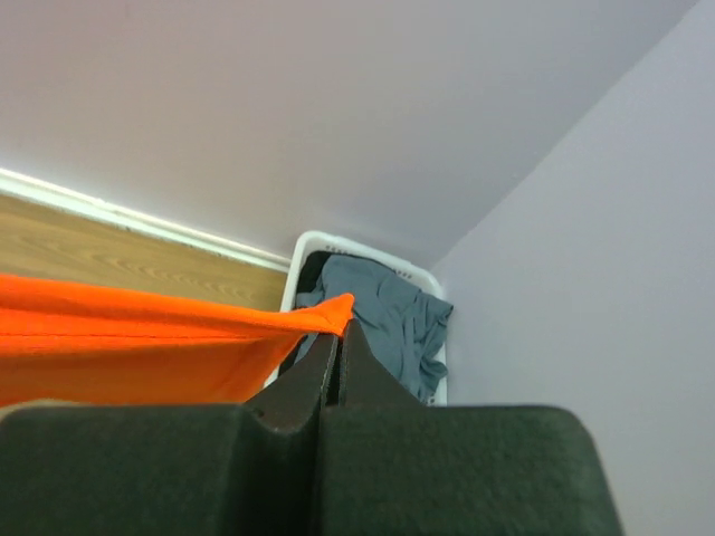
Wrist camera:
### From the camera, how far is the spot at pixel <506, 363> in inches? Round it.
The camera is 22in from the spot at pixel <506, 363>.

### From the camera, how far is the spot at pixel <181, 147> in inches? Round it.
The camera is 24in from the spot at pixel <181, 147>.

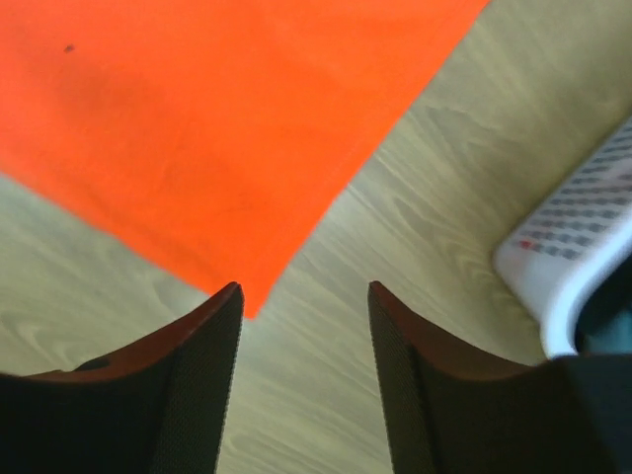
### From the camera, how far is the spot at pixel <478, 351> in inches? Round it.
The camera is 3in from the spot at pixel <478, 351>.

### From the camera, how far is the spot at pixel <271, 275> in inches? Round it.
The camera is 10in from the spot at pixel <271, 275>.

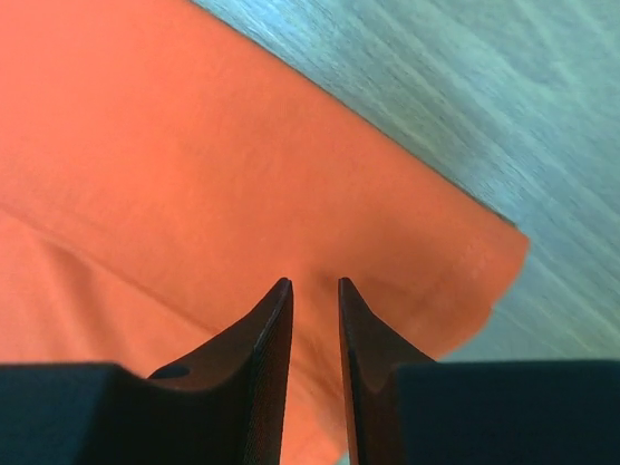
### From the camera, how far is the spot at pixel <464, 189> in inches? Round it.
The camera is 6in from the spot at pixel <464, 189>.

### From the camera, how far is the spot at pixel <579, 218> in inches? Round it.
The camera is 6in from the spot at pixel <579, 218>.

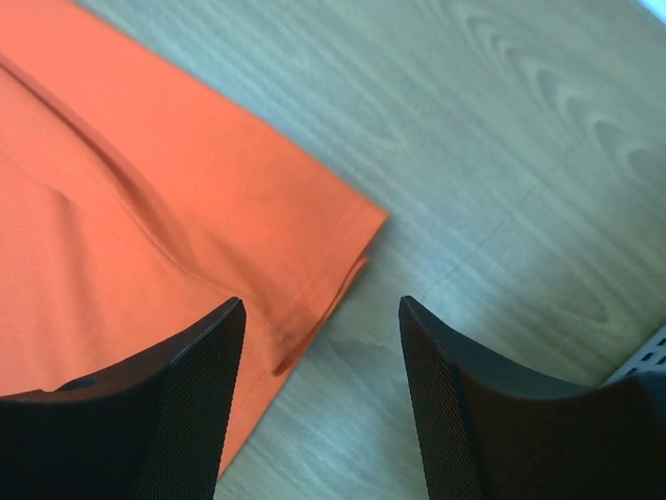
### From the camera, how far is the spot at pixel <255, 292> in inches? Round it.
The camera is 9in from the spot at pixel <255, 292>.

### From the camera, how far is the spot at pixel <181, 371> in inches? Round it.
The camera is 4in from the spot at pixel <181, 371>.

